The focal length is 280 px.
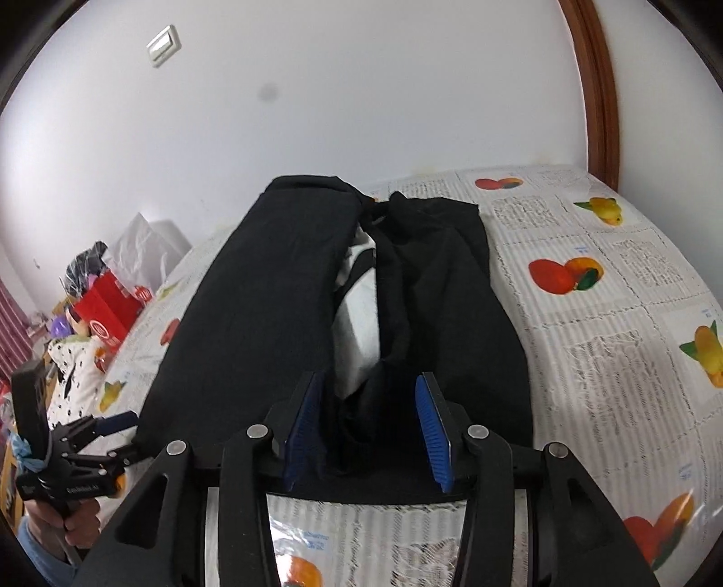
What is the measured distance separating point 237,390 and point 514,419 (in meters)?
0.16

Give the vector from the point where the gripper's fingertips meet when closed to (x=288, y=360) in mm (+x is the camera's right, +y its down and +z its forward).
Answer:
(-48, -4, 28)

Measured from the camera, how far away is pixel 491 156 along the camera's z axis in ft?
1.43

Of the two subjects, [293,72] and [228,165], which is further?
[228,165]

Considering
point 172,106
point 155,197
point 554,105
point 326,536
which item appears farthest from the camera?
point 155,197

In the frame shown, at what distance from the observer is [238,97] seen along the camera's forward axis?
1.274 ft

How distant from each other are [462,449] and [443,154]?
50.9 centimetres

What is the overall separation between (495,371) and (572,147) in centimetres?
54.2

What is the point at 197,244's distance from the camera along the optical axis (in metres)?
0.59

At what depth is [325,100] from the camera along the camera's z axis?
1.307 feet

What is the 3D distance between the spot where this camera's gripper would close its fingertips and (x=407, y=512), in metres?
0.09

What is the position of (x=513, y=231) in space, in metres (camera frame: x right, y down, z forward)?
(0.166, -0.085, 0.283)

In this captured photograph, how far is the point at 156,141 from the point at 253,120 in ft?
0.93

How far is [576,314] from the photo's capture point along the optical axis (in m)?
0.18

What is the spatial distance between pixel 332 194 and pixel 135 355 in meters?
0.40

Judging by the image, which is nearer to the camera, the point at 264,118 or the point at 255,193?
the point at 264,118

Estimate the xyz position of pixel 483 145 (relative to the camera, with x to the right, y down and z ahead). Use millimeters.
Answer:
(213, -294, 423)

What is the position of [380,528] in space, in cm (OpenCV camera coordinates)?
(0.7, 13.1, 12.5)

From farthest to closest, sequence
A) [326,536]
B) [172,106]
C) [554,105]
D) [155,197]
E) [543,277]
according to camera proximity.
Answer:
[155,197] → [172,106] → [554,105] → [543,277] → [326,536]

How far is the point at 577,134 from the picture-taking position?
0.36 meters

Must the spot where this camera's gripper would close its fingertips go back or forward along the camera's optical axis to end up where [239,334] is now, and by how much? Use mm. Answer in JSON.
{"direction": "forward", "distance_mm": 56}

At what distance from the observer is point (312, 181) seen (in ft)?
1.03

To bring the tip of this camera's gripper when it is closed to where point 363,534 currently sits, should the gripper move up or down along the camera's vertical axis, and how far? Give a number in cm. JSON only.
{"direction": "down", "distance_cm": 9.9}

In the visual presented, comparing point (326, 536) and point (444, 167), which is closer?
point (326, 536)

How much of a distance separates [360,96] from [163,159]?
1.593 feet

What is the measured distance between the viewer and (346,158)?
1.560 feet

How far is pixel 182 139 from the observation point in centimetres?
44.1
